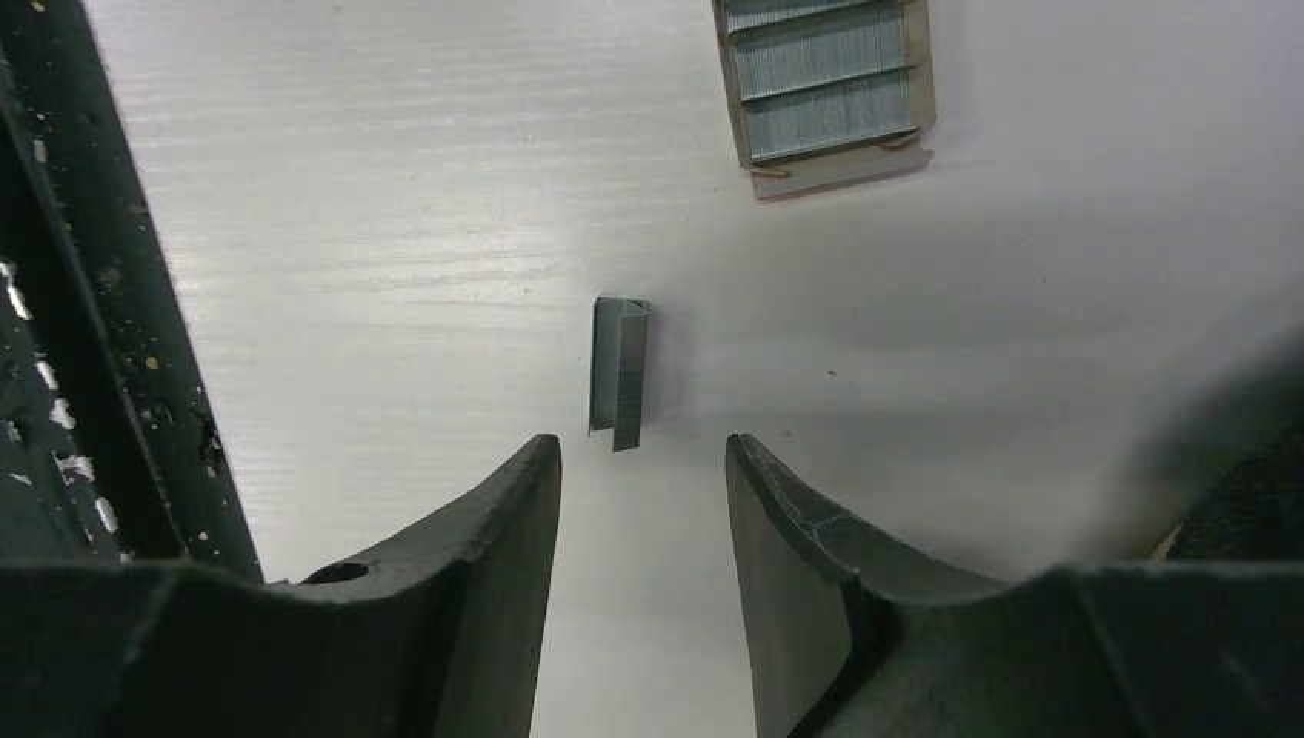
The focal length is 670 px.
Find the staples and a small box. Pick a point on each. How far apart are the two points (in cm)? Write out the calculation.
Staples: at (618, 374), depth ≈ 16.8 cm
Small box: at (828, 77), depth ≈ 14.1 cm
Difference across the image ≈ 7.8 cm
Depth difference = 16.8 - 14.1 = 2.7 cm
Distance = √(difference across the image² + depth difference²) = √(7.8² + 2.7²) = 8.3 cm
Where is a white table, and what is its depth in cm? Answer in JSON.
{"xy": [385, 231], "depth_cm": 16.5}
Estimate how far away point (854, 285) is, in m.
0.163
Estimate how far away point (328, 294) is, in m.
0.172
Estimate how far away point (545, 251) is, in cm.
16.4
